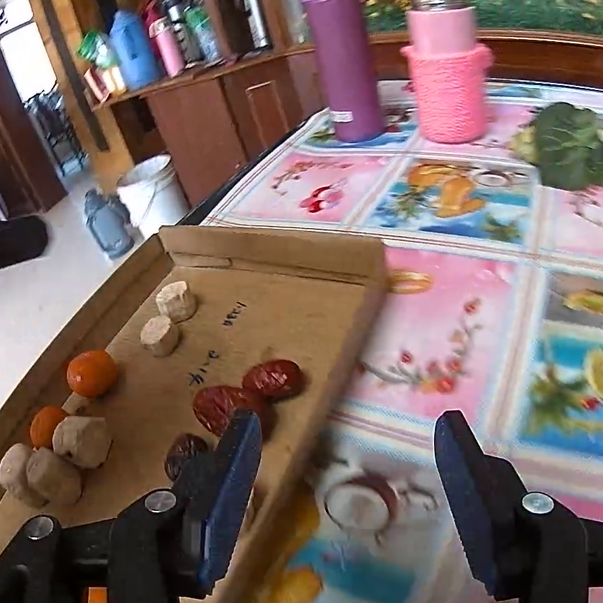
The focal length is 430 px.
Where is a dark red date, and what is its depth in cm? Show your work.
Location: (280, 378)
Edge pixels: (242, 379), (303, 379)
Size in the image = 303 - 242 = 61 px
Physical size: about 3.2 cm
Distance from the camera = focal length * physical size / size in the image = 430 * 3.2 / 61 = 22.6 cm
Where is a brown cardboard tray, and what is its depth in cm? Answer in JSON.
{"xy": [276, 293], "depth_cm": 29.3}
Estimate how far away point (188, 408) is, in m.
0.233
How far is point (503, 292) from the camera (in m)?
0.255
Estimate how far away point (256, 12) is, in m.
1.261
